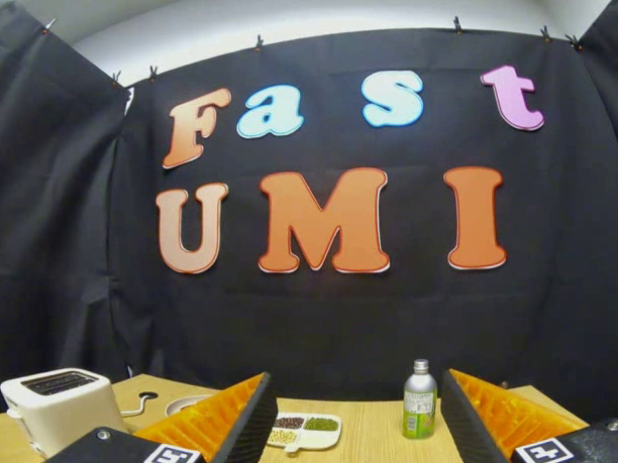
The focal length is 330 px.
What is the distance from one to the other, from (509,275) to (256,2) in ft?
6.153

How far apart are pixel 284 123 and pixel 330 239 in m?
0.475

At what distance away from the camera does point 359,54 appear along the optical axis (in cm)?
104.2

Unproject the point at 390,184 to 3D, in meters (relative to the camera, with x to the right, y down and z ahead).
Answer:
(0.222, -0.153, 0.891)

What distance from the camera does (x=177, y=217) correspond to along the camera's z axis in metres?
1.092

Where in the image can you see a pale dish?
[188,401]

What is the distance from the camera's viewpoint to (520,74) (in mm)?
861

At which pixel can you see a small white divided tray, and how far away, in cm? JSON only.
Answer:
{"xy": [304, 436], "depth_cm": 52.1}

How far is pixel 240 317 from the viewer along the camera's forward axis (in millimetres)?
958

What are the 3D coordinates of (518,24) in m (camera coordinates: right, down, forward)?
(0.867, -1.085, 0.959)

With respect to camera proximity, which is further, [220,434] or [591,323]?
[591,323]

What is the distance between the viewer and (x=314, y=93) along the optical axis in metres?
1.037

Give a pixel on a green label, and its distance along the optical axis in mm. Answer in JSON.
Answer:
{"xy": [419, 401], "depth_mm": 489}

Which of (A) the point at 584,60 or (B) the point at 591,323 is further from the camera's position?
(A) the point at 584,60

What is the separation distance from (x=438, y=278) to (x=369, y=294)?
0.190m

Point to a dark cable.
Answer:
[142, 401]

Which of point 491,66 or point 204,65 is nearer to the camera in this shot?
point 491,66

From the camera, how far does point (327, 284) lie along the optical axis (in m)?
0.888

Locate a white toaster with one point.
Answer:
(57, 406)

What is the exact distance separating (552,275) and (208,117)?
129.6 cm

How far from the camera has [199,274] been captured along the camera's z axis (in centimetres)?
103.2

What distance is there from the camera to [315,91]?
1038mm
